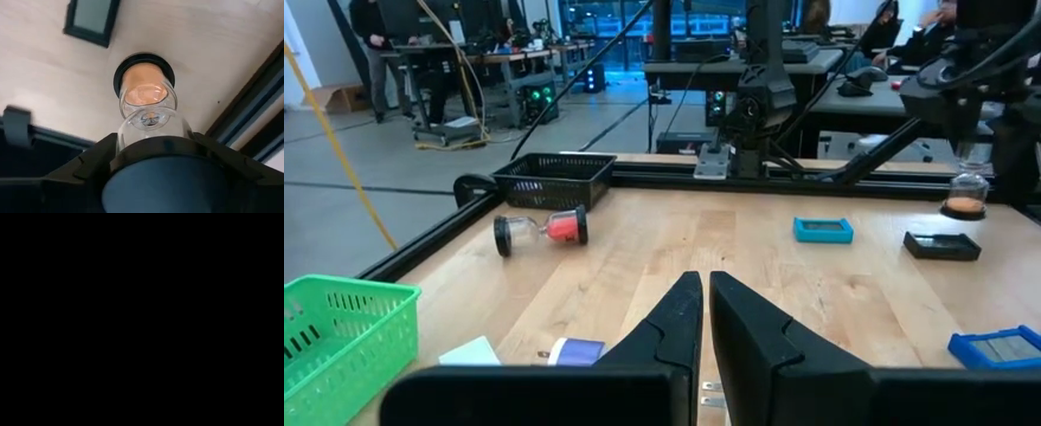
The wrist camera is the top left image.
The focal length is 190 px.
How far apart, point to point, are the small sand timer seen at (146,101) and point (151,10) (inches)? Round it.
about 3 in

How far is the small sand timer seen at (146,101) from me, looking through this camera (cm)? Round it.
about 11 cm

